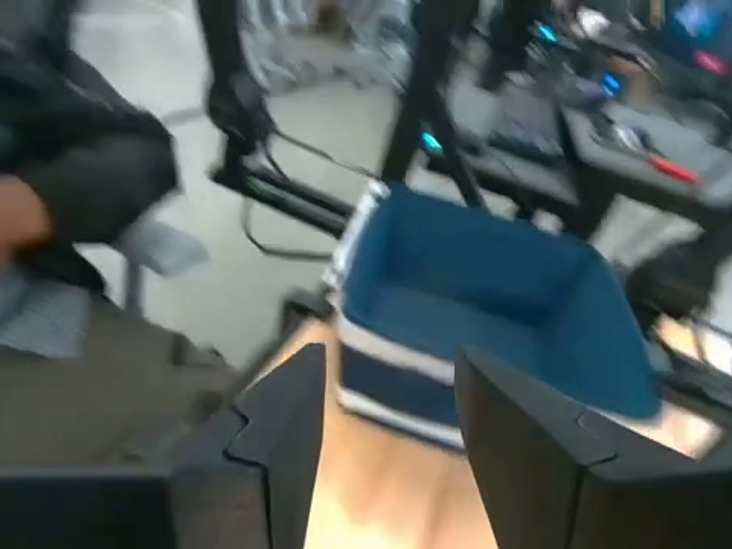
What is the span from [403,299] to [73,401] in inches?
16.42

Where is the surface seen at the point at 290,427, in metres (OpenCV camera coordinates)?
(-0.010, 0.021, 0.066)

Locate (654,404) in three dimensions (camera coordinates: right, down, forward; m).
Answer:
(0.243, 0.110, 0.416)

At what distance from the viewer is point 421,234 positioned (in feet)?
2.071

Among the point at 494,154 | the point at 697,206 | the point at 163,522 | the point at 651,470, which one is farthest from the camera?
the point at 494,154

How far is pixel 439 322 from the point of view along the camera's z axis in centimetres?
62.0

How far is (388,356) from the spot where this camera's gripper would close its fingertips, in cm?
31.1

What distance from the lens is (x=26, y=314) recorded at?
0.627 metres

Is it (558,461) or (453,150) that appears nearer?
(558,461)

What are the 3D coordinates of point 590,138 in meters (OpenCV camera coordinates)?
(0.440, -0.267, 0.971)

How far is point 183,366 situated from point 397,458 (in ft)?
1.115

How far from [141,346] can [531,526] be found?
0.674m

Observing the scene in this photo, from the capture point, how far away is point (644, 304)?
610 millimetres

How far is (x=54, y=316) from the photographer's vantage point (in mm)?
642

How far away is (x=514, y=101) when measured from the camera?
4.190 ft

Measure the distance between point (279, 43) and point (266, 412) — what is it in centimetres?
428.2

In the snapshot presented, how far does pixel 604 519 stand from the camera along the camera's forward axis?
0.185ft

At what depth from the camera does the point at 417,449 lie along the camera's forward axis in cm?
46.8

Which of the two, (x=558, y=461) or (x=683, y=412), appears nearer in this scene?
(x=558, y=461)

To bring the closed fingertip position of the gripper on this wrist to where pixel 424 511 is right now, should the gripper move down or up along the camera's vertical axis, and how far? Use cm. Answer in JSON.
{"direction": "down", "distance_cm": 18.3}

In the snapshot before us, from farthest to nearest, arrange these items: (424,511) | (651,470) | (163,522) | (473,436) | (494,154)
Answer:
1. (494,154)
2. (424,511)
3. (473,436)
4. (651,470)
5. (163,522)

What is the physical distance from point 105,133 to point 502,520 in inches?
24.85

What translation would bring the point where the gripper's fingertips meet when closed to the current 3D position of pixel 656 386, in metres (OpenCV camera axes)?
(0.245, 0.078, 0.321)

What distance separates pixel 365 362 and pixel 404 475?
0.111 m

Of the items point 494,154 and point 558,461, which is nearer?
point 558,461

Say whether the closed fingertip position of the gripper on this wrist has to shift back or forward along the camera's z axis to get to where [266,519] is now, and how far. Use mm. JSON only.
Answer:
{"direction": "back", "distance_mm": 55}

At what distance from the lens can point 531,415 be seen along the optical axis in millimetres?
72
